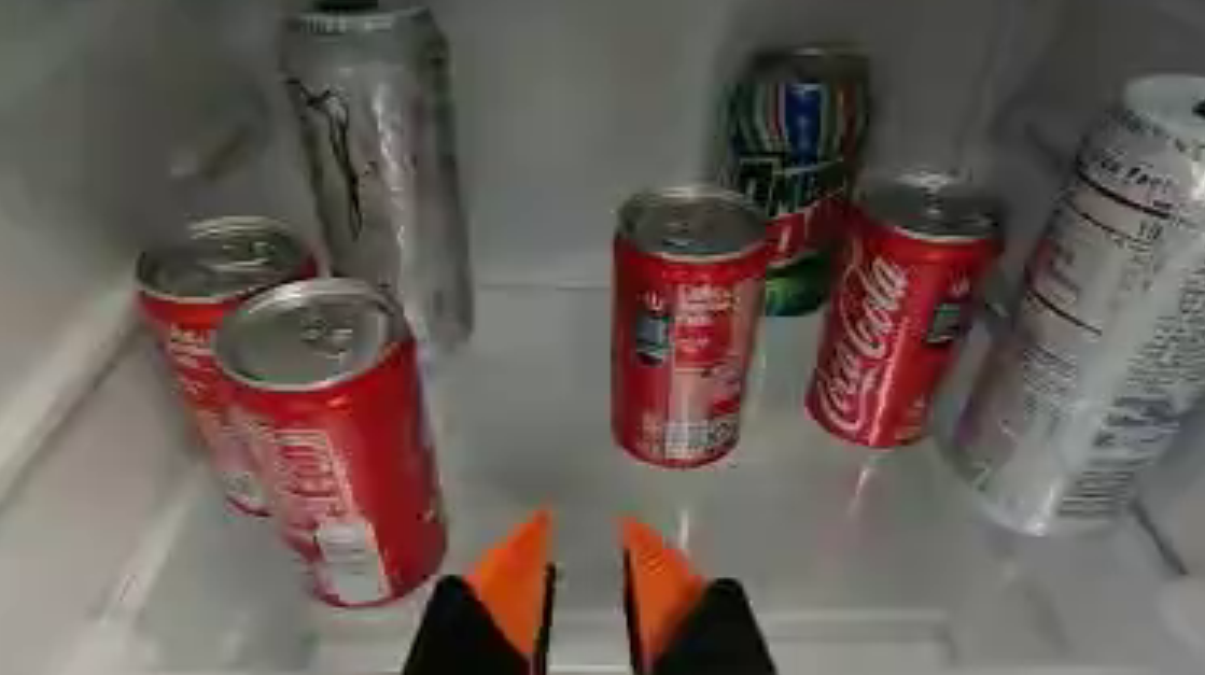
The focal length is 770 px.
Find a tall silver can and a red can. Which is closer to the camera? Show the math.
Tall silver can: at (376, 179), depth ≈ 31.4 cm
Red can: at (692, 340), depth ≈ 27.9 cm
Depths: 27.9 < 31.4
Closer to the camera: red can
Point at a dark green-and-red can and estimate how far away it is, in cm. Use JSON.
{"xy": [799, 153], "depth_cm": 34.3}
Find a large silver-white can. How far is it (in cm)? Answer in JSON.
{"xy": [1142, 305], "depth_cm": 22.9}
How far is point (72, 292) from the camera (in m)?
0.253
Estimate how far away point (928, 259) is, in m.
0.275
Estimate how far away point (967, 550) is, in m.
0.316
